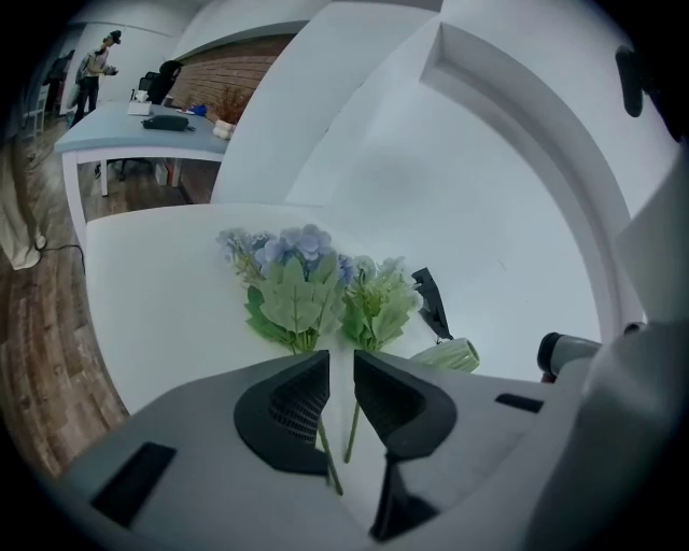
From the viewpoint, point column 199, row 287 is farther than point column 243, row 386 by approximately 83 millimetres.
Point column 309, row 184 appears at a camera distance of 418 millimetres.
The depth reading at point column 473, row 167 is 345 millimetres.
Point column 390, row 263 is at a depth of 247 millimetres.
